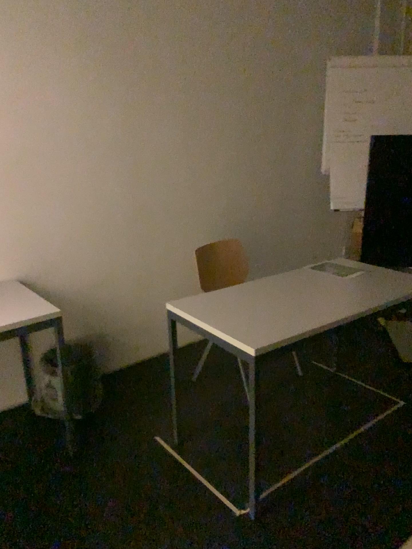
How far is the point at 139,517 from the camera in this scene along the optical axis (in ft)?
5.92

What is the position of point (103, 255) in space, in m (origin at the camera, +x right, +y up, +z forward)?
(-0.61, 0.08, 2.73)

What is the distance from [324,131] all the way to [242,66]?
2.62ft

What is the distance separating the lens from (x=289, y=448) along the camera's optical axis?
2.16 metres

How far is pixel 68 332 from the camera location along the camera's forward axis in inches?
108

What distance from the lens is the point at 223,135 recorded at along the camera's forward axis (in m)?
3.12

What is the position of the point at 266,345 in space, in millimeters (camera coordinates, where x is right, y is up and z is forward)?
(214, -270, 1615)

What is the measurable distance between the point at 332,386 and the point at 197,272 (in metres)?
1.04

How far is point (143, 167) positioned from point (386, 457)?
201 cm

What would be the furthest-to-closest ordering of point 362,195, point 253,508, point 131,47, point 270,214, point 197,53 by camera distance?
point 270,214 → point 362,195 → point 197,53 → point 131,47 → point 253,508

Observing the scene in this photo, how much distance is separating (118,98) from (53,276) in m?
1.06

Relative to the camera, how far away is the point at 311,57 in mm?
3465

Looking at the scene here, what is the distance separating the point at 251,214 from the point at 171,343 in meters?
1.46

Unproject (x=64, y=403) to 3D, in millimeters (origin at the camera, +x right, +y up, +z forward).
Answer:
(-731, -700, 2387)

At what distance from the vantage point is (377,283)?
2.22 metres

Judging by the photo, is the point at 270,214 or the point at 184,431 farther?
the point at 270,214

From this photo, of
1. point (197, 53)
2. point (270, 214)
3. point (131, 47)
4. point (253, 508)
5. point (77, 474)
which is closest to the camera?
point (253, 508)

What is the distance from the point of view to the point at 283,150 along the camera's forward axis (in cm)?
350

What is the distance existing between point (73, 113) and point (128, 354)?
150 centimetres

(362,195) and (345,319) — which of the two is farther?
(362,195)

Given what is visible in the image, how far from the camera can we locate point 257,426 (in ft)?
7.65

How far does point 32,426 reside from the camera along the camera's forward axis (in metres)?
2.38

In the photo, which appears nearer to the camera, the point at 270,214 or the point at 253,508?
the point at 253,508
